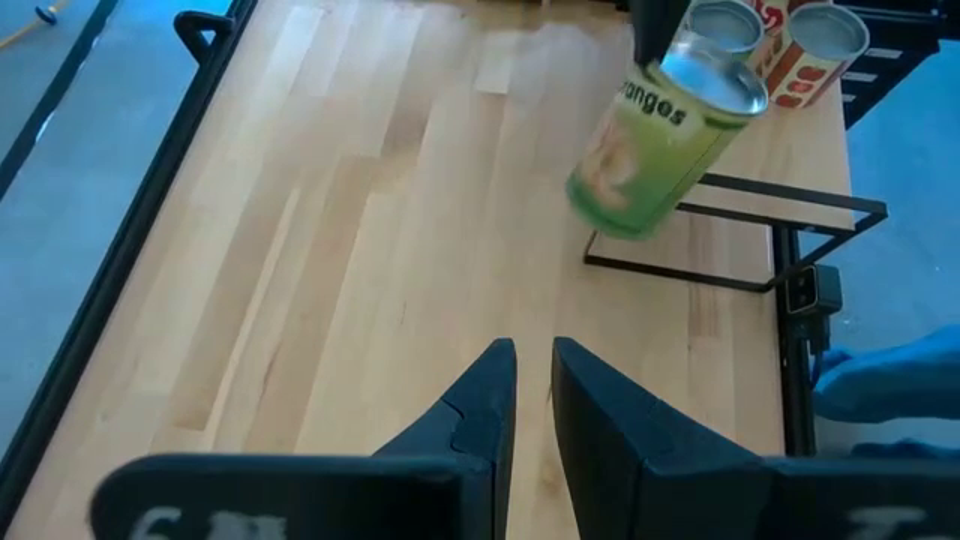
need to line up on the small can seen at (725, 32), how much each way
Reply in plain English.
Answer:
Depth aside, aligning with the small can seen at (725, 32) needs a move of 19.3 centimeters to the right and 11.0 centimeters up.
What's the range from the camera to the small can seen at (725, 32)? Reply in plain English.
Answer:
The distance from the camera to the small can seen at (725, 32) comes out to 40.8 centimeters.
